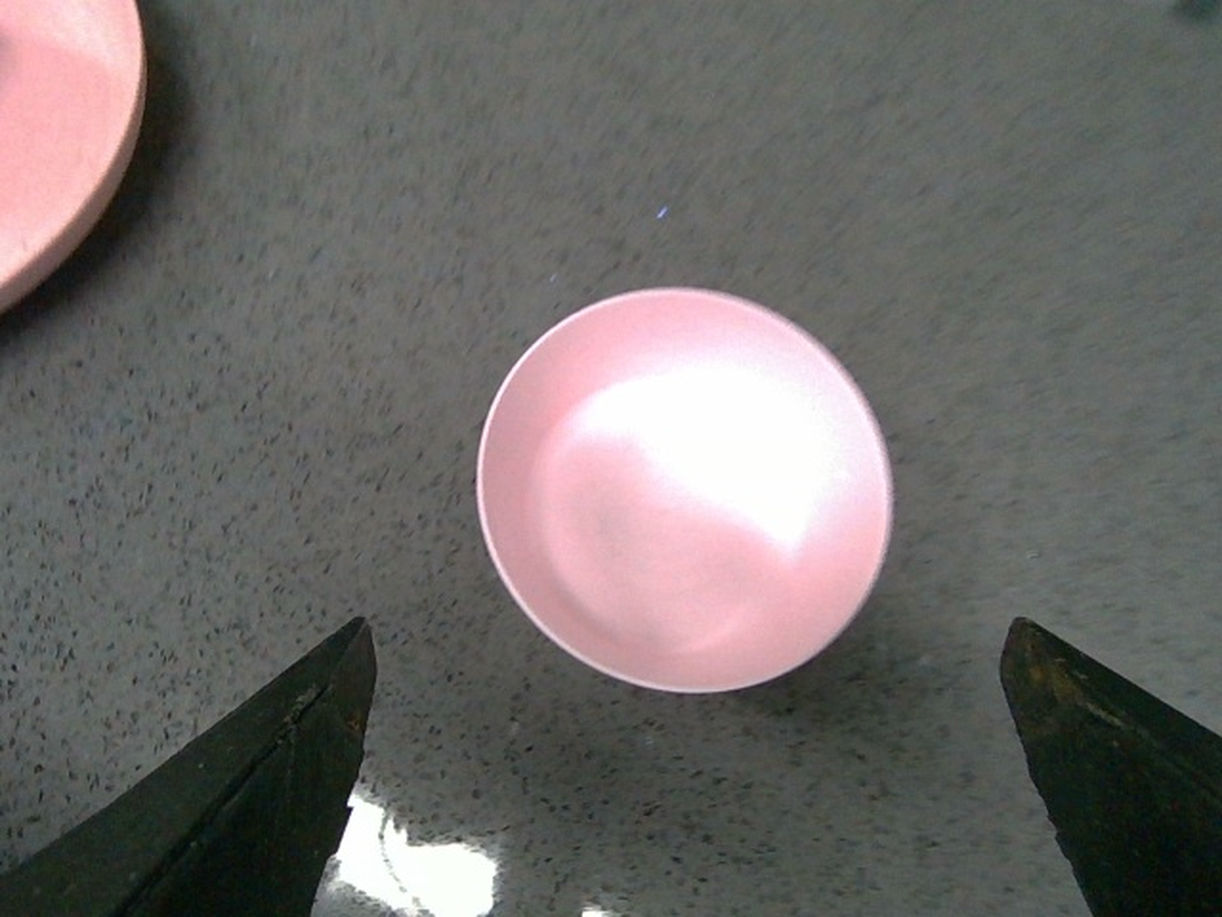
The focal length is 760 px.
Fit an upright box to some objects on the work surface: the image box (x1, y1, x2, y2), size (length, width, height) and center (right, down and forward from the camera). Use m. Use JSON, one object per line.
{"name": "pink bowl", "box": [477, 288, 892, 693], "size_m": [0.118, 0.117, 0.041], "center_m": [0.021, 0.012, 0.240]}

